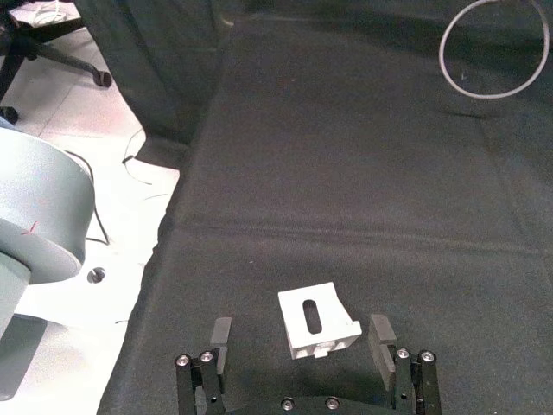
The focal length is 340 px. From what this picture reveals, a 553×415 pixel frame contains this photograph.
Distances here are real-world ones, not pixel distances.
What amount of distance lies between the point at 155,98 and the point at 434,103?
2.749ft

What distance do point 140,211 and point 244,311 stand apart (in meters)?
0.881

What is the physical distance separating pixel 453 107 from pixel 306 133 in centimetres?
13.6

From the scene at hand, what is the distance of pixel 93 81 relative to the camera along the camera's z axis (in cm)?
130.3

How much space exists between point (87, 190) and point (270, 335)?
19.6 cm

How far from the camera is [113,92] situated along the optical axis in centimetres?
126.8

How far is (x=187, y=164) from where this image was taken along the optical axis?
270mm

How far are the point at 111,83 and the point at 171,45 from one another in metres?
0.623

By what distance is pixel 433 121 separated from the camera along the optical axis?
291mm

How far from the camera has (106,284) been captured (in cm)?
76.1

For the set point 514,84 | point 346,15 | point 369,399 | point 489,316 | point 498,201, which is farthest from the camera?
point 346,15

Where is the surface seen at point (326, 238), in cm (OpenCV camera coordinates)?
(3.5, 2.1, 23.5)

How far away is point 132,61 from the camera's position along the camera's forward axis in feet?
2.834

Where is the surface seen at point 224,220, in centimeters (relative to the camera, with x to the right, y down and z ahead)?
(-3.6, 0.9, 24.1)

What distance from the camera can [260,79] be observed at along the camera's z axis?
12.50 inches

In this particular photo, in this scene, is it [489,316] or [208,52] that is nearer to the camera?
[489,316]

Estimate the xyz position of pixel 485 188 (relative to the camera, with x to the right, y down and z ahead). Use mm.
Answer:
(159, -15, 256)

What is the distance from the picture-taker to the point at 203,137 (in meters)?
0.281

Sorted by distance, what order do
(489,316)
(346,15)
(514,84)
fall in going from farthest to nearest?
1. (346,15)
2. (514,84)
3. (489,316)

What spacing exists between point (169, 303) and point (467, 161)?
24.6 centimetres

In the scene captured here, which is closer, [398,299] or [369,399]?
[369,399]

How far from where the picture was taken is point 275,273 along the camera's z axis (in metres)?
0.221

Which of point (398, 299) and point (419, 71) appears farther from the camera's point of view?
point (419, 71)
